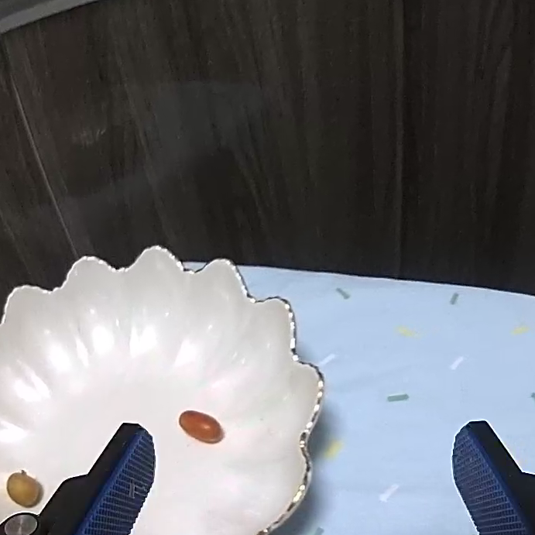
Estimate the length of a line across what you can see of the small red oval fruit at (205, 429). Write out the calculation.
True span: about 3.4 cm
Endpoints: (178, 415), (223, 438)
Apparent span = sqrt((223 - 178)^2 + (438 - 415)^2) = 51 px
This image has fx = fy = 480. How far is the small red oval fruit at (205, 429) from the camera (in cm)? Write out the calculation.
Depth = focal length * true span / apparent span = 480 * 3.4 / 51 = 32.0 cm
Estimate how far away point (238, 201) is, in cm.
57.1
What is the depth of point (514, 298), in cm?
38.6
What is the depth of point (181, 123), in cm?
48.0
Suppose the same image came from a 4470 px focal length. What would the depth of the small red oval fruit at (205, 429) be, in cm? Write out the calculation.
Depth = focal length * true span / apparent span = 4470 * 3.4 / 51 = 298.0 cm
